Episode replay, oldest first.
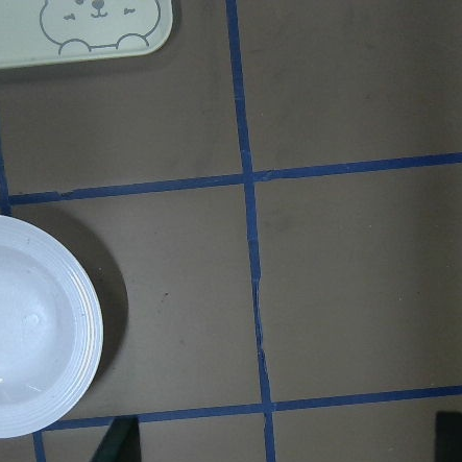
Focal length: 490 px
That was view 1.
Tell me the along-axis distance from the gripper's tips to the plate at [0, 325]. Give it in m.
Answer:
0.328
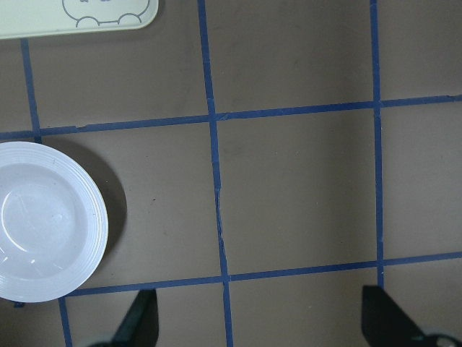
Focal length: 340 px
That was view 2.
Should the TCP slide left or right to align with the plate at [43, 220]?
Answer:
left
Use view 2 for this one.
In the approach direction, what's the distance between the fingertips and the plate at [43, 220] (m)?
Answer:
0.313
